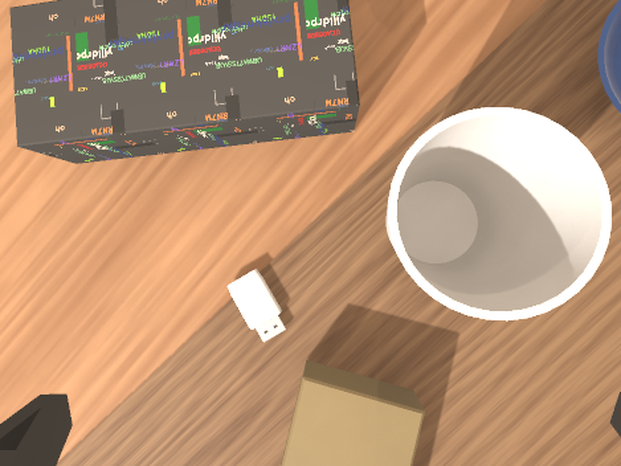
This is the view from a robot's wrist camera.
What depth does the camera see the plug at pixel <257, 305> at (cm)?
27.7

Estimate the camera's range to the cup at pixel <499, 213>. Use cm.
25.0

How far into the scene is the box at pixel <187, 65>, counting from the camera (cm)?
23.0

